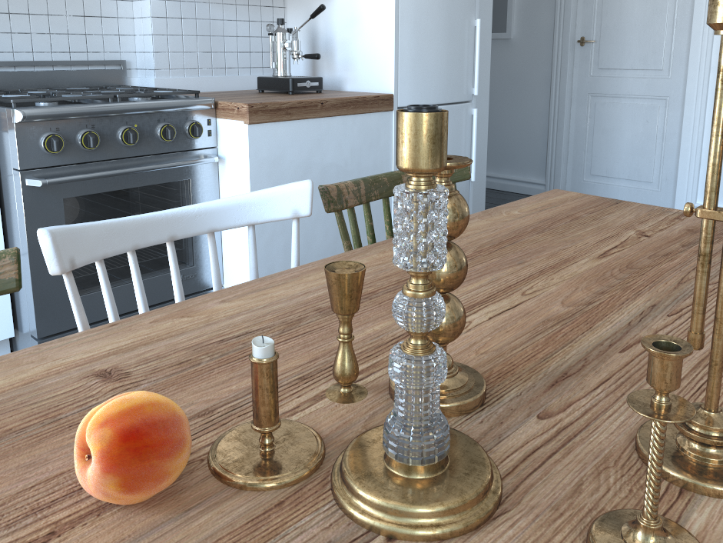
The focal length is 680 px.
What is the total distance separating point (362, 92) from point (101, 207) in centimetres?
125

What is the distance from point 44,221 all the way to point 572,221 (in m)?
1.58

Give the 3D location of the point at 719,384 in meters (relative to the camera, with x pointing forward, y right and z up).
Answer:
(0.58, 0.30, -0.09)

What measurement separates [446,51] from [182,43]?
1174 mm

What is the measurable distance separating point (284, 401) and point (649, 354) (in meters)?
0.37

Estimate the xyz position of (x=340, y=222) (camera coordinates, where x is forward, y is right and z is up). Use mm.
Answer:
(1236, -38, 90)

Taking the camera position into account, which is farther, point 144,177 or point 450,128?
point 450,128

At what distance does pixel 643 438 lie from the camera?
619 mm

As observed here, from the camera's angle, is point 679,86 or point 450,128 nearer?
point 450,128

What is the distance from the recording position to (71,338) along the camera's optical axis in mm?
837

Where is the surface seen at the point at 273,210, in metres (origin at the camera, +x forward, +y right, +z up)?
(1.14, -0.15, 0.10)

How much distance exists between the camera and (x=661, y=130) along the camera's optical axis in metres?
4.34

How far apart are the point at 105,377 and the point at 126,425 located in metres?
0.24

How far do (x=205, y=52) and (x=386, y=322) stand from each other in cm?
239

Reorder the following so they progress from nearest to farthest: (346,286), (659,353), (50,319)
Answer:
(659,353), (346,286), (50,319)

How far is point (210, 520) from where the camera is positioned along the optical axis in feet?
1.76

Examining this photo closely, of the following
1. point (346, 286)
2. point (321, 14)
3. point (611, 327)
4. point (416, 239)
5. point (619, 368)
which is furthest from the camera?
point (321, 14)

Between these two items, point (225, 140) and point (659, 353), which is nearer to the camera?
point (659, 353)

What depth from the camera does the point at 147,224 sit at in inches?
40.7

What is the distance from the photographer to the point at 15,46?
2.49 meters

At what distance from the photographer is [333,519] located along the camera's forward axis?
1.76ft

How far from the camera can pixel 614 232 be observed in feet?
4.31

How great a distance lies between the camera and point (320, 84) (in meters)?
2.88
